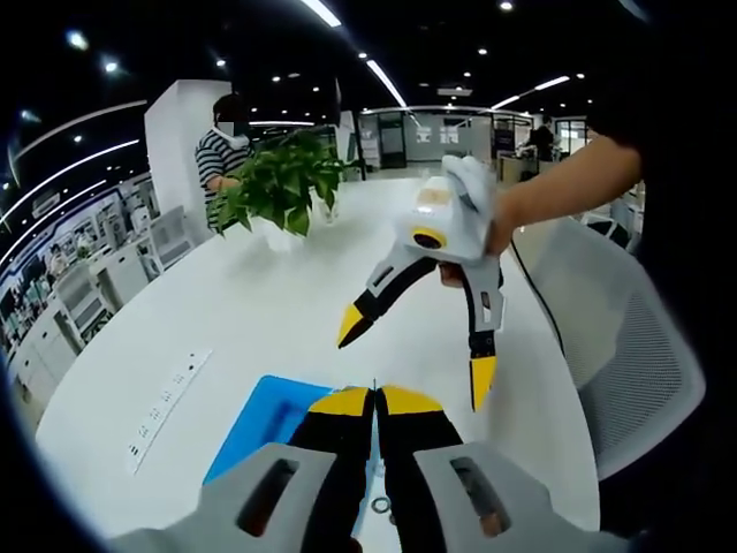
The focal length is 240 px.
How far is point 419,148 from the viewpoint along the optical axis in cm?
533.4

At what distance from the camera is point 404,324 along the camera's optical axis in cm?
38.2

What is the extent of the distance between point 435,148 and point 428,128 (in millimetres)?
531

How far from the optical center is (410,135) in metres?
5.22

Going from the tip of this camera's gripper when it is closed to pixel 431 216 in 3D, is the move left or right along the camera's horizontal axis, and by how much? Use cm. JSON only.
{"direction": "right", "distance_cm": 3.6}

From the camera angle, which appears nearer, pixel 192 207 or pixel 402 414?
pixel 402 414

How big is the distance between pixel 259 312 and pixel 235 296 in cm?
11.5

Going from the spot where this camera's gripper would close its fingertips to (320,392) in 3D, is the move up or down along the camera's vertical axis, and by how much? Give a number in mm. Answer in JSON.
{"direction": "down", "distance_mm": 62}

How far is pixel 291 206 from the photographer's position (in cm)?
57.1

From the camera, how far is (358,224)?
2.747 ft

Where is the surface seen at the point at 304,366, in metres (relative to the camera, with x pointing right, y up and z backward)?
(-0.099, -0.128, -0.322)

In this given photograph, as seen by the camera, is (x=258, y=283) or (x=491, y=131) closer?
(x=258, y=283)

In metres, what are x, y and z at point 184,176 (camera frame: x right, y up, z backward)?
(-2.277, 1.209, -2.086)

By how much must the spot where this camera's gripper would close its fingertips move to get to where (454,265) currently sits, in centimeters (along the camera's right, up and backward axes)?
(7.6, 7.0, -11.7)

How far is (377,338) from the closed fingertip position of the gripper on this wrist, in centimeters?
24.8

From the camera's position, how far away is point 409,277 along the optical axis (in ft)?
0.78

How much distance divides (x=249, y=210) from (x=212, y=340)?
34.8cm

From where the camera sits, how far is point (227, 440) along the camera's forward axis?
0.553 ft

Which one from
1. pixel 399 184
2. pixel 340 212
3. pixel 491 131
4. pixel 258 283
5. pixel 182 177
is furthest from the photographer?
pixel 491 131

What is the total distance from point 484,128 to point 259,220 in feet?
20.00

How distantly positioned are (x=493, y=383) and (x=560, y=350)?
0.13m

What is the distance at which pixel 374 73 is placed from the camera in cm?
337.1

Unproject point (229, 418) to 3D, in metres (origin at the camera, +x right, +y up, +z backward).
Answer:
(-0.190, -0.187, -0.239)

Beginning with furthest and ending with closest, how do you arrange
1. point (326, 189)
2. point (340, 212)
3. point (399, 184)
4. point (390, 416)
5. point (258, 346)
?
1. point (399, 184)
2. point (340, 212)
3. point (326, 189)
4. point (258, 346)
5. point (390, 416)

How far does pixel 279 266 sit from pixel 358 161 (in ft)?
5.15

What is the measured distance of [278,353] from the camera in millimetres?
347

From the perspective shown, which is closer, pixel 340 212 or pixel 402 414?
pixel 402 414
